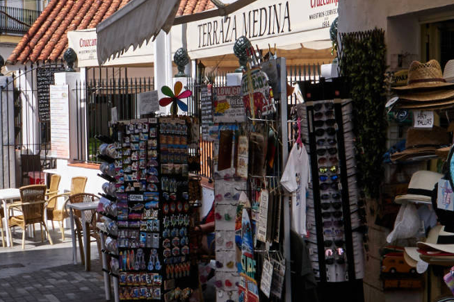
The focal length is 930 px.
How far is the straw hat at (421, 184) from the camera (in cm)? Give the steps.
Edge pixels: (393, 202), (442, 174)
Actual size ≈ 38.9 cm
Size in the image = √((442 - 393)² + (202 - 174)²) = 56 px
Distance from the camera = focal length · actual size / size in the image = 930 · 38.9 / 56 = 646.0 cm
